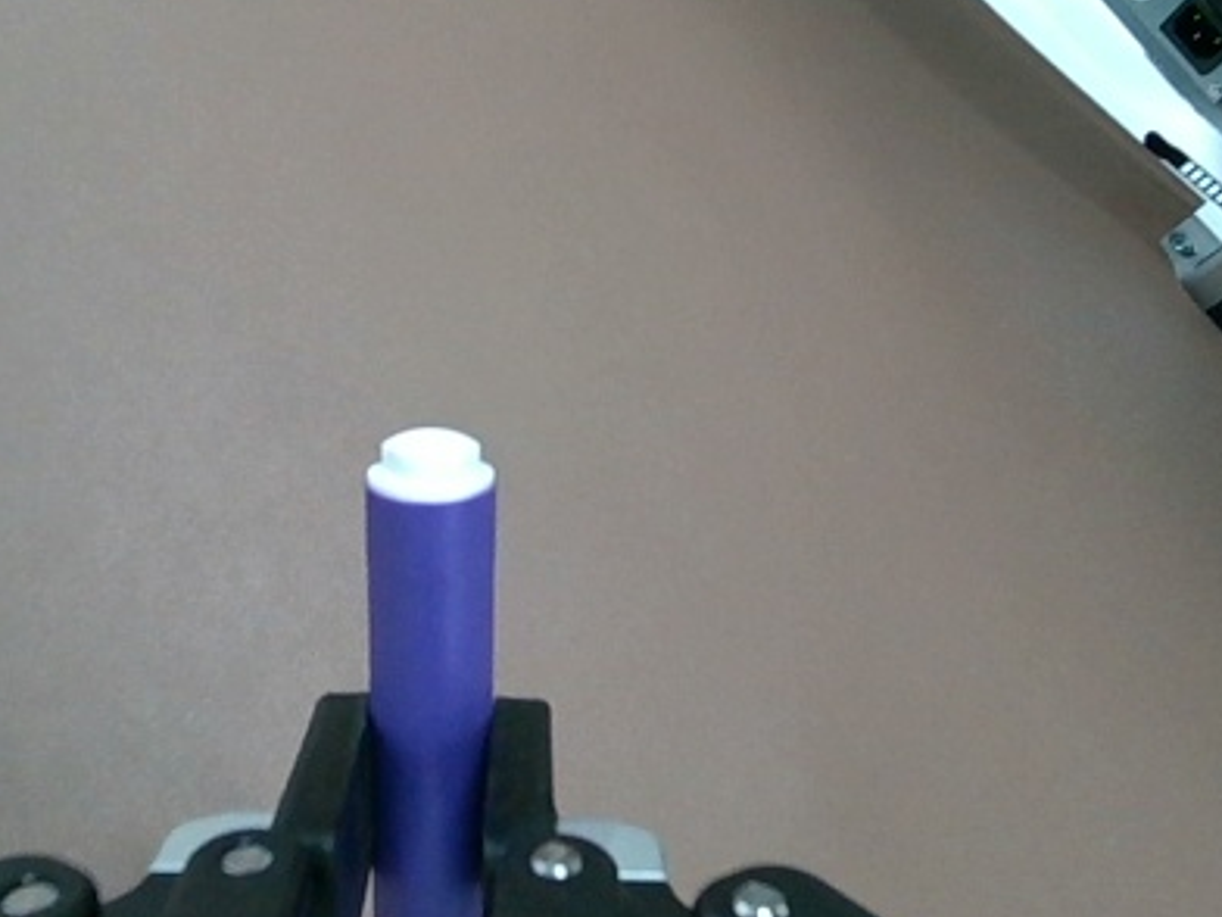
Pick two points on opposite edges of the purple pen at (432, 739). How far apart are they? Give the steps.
Actual size ≈ 1.4 cm
Endpoints: (375, 739), (487, 739)
Size in the image = 487 - 375 = 112 px
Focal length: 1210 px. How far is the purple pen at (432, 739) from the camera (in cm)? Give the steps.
Distance from the camera = focal length · actual size / size in the image = 1210 · 1.4 / 112 = 15.1 cm
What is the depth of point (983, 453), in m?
0.396
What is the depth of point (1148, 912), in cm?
33.2
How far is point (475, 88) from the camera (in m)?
0.423
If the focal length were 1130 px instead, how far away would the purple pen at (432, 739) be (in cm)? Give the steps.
Distance from the camera = focal length · actual size / size in the image = 1130 · 1.4 / 112 = 14.1 cm
